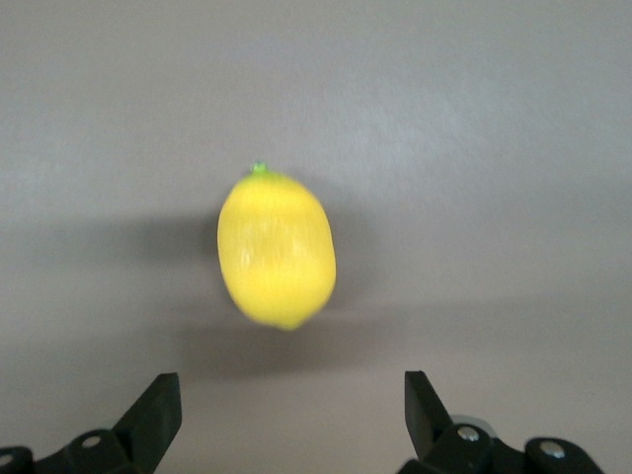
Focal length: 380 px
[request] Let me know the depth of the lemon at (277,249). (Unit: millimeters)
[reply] 182 millimeters
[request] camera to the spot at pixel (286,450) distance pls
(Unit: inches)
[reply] 9.4 inches
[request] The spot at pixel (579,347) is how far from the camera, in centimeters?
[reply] 23.3 centimeters
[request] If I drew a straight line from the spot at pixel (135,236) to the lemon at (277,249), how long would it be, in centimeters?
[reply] 9.5 centimeters
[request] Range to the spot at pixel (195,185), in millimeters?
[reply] 215 millimeters
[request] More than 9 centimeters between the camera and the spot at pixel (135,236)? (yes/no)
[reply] yes
